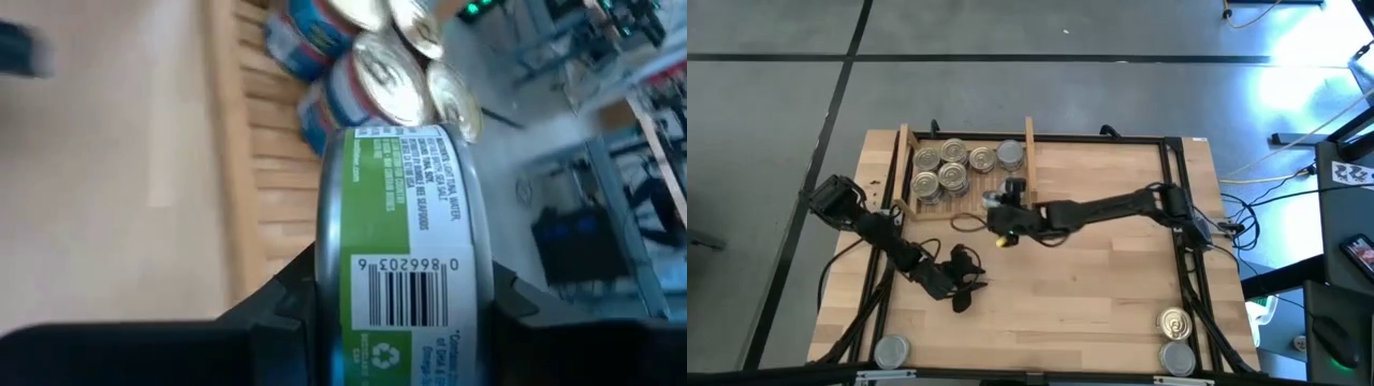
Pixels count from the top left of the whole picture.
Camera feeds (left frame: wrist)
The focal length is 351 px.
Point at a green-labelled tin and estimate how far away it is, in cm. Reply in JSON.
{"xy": [403, 227], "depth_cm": 7.2}
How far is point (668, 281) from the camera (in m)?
2.152
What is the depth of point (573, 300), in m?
2.455
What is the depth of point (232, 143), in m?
0.250
